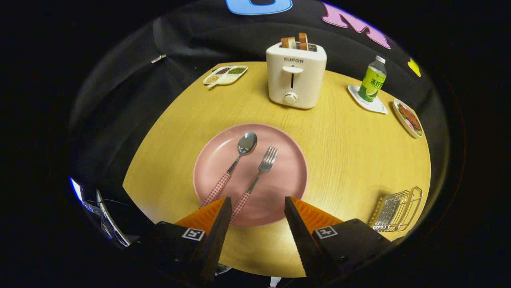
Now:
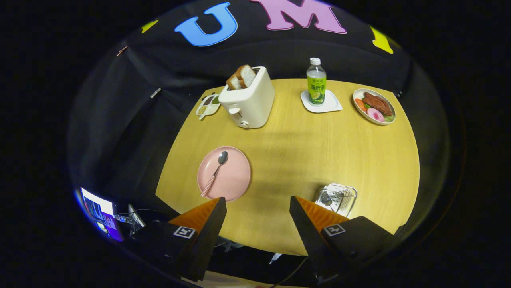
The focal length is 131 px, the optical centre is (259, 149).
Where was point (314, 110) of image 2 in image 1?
[365, 106]
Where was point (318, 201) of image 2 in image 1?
[380, 213]
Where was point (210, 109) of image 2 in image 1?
[226, 78]
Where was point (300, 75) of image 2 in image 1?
[340, 70]
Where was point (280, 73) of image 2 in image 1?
hidden
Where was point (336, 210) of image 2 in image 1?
[387, 221]
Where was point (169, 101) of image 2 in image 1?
[169, 71]
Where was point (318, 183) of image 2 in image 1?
[379, 190]
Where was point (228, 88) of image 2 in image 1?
[281, 46]
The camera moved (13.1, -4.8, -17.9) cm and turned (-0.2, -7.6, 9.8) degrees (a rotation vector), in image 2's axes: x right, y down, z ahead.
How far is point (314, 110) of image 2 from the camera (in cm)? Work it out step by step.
Same point in image 1: (365, 106)
Lens distortion: too large to triangulate
Depth ≈ 41.2 cm
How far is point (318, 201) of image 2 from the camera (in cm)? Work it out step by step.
Same point in image 1: (380, 213)
Lens distortion: too large to triangulate
Depth ≈ 27.5 cm
